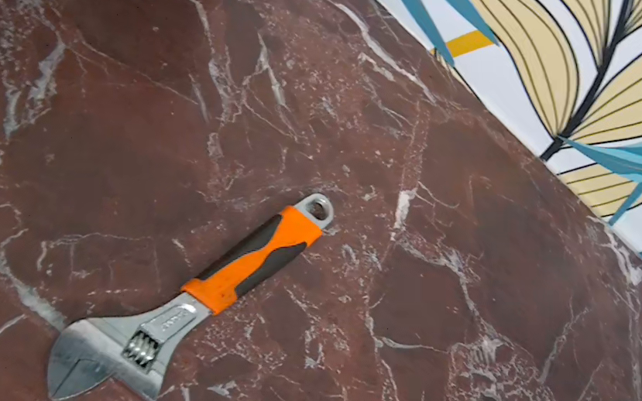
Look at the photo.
(1) Who is nearer to the camera, the orange-handled wrench located at (190, 308) or the surface at (554, 341)? Answer in JSON.
Solution: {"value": "orange-handled wrench located at (190, 308)"}
(2) Of the surface at (356, 224) and the surface at (452, 119), is the latter farther from the camera? Answer in JSON.
Solution: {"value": true}
(3) Work out how far the surface at (335, 114) is from the camera's viewpoint. Give it in centimetres. Answer in JSON.
Solution: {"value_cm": 40.7}
(4) Give the depth of the surface at (611, 381) relative to the camera. Give it in centimetres. Answer in JSON.
Solution: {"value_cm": 48.7}
(5) Give me the depth of the surface at (521, 310). Give it in centimetres. Answer in JSON.
Solution: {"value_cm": 45.2}
